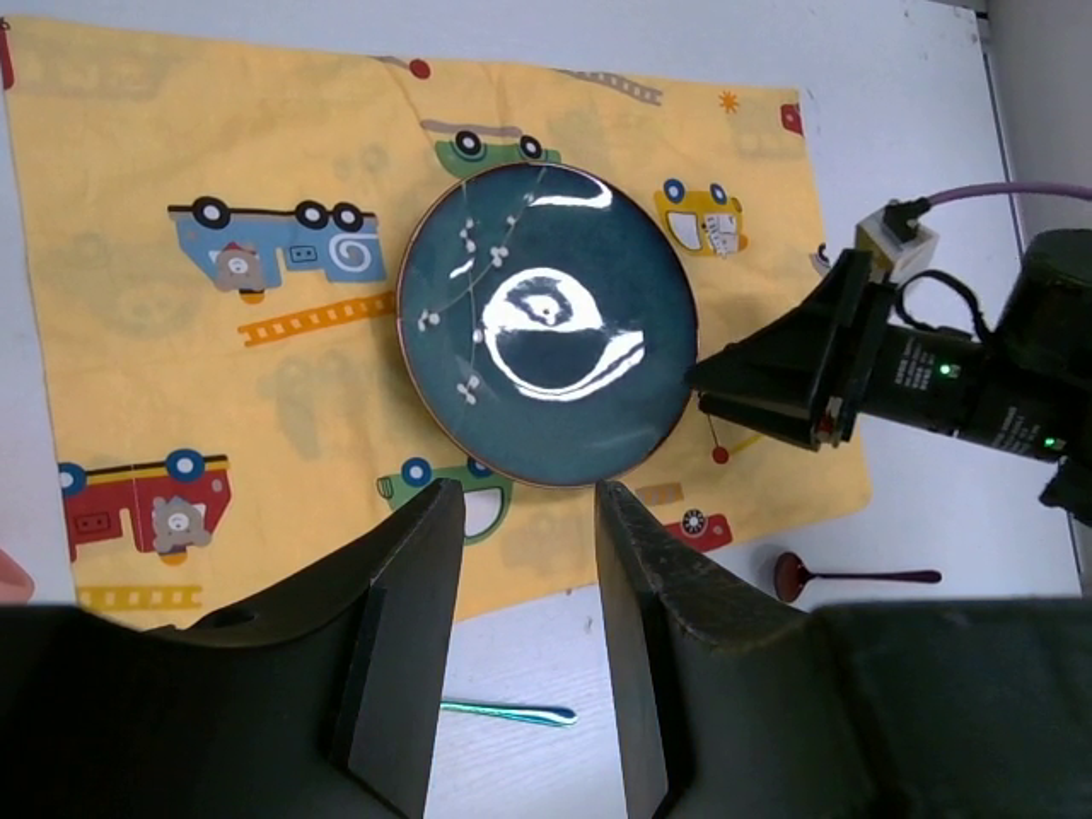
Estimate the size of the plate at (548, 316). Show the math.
Actual size ≈ 21.1 cm
Edge pixels: (547, 164), (547, 485)
Apparent size = 485 − 164 = 321 px
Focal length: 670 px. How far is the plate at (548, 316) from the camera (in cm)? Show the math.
Depth = focal length × actual size / apparent size = 670 × 21.1 / 321 = 44.0 cm
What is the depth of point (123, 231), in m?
0.357
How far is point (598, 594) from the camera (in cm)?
45.2
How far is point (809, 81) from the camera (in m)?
0.587
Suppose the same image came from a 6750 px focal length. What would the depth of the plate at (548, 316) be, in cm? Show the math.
Depth = focal length × actual size / apparent size = 6750 × 21.1 / 321 = 443.7 cm
